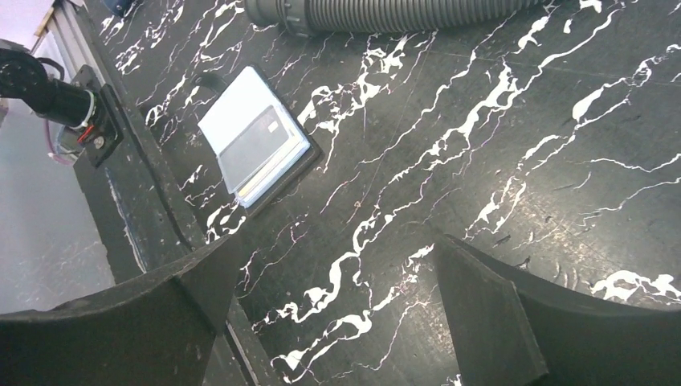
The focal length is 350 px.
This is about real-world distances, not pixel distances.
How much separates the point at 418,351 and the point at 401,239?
8.7 cm

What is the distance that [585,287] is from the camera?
0.748ft

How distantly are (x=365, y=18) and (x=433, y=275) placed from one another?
0.228 m

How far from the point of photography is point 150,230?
442 millimetres

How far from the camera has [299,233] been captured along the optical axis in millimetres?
337

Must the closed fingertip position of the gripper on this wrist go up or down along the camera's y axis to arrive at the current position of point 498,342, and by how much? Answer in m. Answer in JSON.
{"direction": "down", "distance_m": 0.019}

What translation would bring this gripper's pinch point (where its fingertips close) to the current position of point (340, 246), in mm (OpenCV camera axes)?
(2, 26, 165)

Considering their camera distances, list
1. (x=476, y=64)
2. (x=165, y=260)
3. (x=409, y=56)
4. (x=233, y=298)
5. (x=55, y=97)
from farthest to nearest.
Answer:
(x=55, y=97), (x=165, y=260), (x=233, y=298), (x=409, y=56), (x=476, y=64)

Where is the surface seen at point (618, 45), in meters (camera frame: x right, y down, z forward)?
(0.196, -0.107, 0.244)

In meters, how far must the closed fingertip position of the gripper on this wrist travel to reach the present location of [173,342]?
0.075

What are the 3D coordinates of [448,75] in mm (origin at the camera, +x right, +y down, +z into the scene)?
(92, -103, 296)

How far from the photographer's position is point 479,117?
27.9 centimetres

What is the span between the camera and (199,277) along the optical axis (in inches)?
4.16

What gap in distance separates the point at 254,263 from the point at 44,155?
0.516 meters

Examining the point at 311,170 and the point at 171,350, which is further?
the point at 311,170

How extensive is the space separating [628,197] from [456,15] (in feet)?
0.603

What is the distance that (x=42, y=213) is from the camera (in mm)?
572

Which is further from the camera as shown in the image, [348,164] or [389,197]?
[348,164]

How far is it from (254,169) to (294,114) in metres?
0.070

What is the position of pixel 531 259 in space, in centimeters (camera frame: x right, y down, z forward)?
(13.5, 4.4, 24.5)

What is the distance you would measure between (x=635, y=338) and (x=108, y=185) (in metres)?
0.587

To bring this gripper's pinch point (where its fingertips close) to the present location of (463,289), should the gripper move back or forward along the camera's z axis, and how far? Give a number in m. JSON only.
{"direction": "back", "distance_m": 0.036}

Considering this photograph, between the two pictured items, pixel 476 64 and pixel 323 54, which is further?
pixel 323 54

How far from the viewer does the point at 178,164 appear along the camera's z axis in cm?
43.7

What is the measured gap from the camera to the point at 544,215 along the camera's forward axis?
24.6 cm

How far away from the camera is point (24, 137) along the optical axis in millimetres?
652

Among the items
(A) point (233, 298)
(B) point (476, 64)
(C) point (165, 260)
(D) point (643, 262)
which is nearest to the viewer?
(D) point (643, 262)
